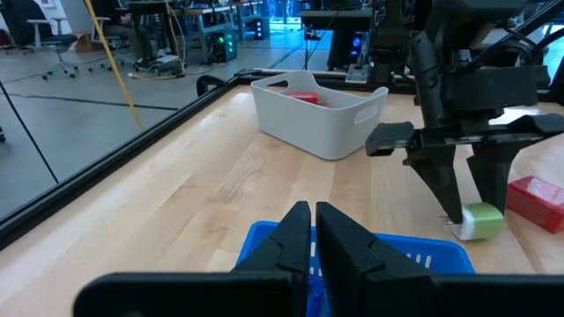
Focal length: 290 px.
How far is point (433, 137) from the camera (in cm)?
27.8
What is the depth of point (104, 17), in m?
4.321
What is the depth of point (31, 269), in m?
0.263
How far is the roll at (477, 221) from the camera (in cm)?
26.8
